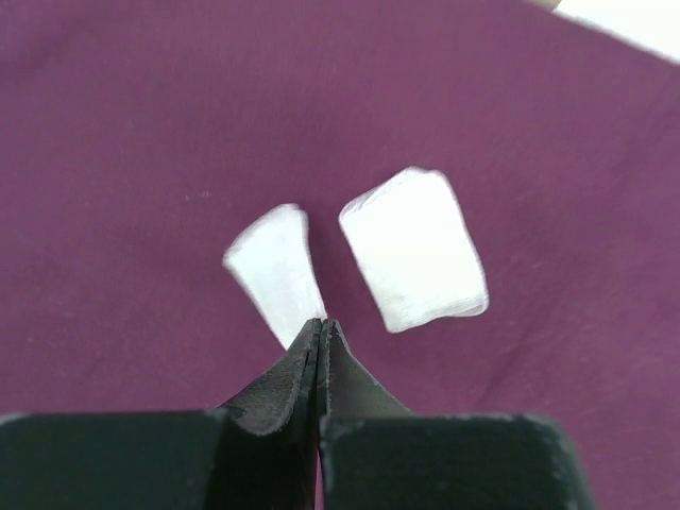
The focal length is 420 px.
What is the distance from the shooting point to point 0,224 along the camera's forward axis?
0.21 metres

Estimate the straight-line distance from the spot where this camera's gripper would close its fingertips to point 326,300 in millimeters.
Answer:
45

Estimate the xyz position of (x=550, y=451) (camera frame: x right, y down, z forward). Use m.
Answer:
(0.016, 0.015, 0.032)

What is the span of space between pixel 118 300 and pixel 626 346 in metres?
0.24

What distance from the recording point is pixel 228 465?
3.7 cm

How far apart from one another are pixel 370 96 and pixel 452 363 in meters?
0.12

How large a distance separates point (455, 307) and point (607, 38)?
0.415 ft

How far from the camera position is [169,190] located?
0.20 meters

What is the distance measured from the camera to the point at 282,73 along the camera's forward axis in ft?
0.60

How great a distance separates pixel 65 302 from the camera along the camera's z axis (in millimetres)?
208

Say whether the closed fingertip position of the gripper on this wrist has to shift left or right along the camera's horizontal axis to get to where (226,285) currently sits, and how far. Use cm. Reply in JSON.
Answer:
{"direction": "left", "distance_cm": 4.9}

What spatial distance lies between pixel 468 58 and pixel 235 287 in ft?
0.48

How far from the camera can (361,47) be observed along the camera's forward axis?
0.18 metres

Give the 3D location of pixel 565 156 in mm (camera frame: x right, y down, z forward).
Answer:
(92, -43, 174)

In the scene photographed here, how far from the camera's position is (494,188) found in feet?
0.58

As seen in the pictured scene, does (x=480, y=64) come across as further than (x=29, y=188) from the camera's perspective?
No

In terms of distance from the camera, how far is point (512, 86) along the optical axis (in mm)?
173

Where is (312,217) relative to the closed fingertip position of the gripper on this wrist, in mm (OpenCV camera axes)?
(-7, -43, 41)

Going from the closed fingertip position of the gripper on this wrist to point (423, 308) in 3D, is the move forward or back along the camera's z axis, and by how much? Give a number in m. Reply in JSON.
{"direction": "forward", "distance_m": 0.038}

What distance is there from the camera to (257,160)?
0.621 feet

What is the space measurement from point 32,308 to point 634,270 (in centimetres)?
28.8

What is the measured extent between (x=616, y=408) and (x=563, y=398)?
0.02 m

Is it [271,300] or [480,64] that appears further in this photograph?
[271,300]

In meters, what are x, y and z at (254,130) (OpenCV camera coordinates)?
(-0.042, -0.058, 0.188)

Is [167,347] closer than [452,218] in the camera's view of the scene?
No
